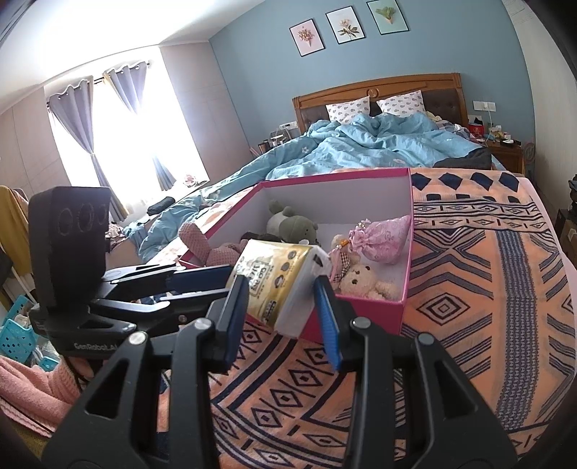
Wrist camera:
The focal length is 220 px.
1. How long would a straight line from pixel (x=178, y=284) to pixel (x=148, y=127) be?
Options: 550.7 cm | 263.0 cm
263.0 cm
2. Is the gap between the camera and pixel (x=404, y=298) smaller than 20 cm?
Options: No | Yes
Yes
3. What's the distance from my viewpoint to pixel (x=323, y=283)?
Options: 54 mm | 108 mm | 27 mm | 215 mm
108 mm
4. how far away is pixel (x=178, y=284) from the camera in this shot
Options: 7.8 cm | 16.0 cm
16.0 cm
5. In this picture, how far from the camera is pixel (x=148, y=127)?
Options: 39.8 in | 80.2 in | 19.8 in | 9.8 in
80.2 in
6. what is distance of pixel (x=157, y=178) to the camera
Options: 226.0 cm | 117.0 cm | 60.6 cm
226.0 cm
